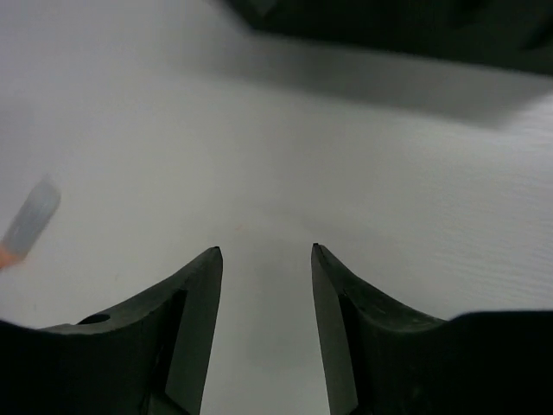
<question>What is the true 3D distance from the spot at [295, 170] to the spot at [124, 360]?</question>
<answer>Approx. 178 mm.</answer>
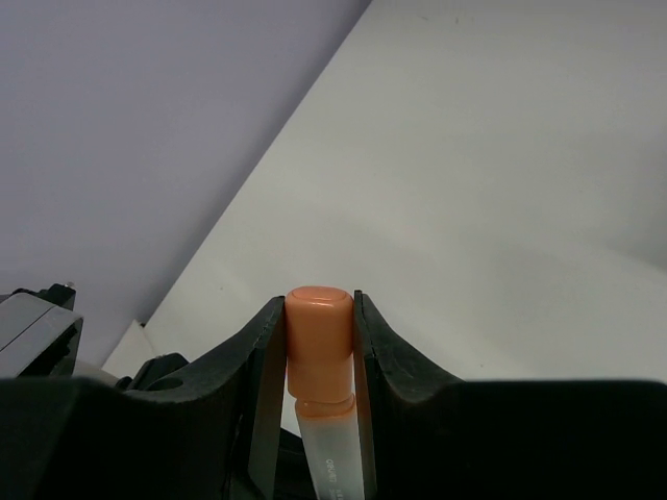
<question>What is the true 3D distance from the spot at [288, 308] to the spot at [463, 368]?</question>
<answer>Approx. 218 mm.</answer>
